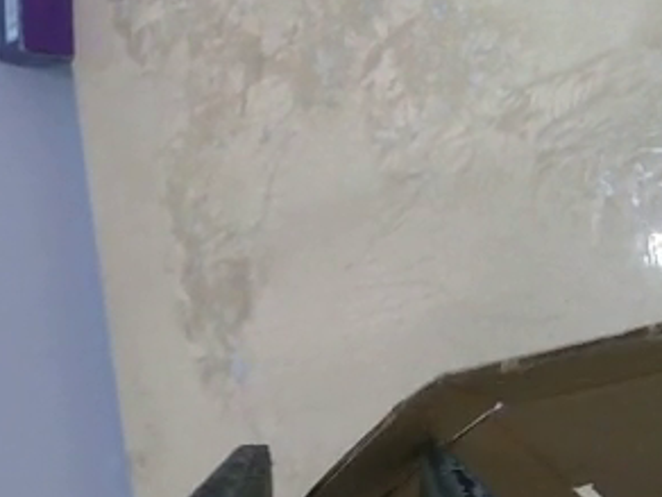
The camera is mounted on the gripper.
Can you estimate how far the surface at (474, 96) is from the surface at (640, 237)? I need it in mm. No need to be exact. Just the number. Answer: 103
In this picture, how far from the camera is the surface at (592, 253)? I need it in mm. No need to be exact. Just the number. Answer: 357
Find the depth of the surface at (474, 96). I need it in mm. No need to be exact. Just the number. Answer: 402
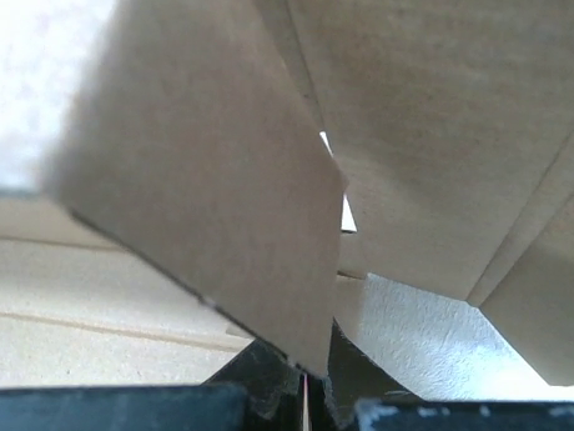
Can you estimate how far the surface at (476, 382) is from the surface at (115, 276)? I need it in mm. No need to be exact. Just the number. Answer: 132
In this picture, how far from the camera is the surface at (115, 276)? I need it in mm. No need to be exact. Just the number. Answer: 187
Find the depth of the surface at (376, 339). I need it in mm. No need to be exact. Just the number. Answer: 153
